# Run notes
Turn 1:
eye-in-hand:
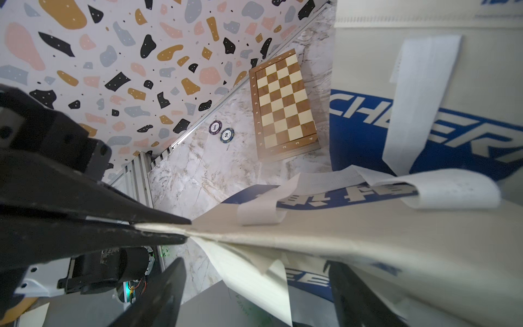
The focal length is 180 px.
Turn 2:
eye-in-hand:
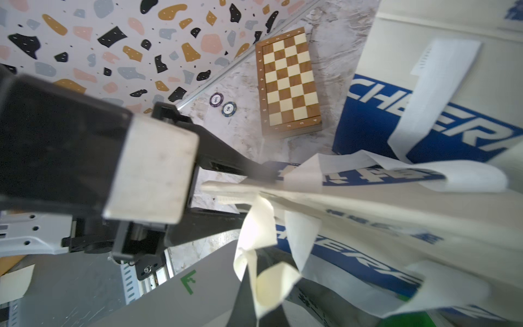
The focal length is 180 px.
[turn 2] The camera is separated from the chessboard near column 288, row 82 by 15.5 inches.
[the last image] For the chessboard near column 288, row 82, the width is 4.8 inches.
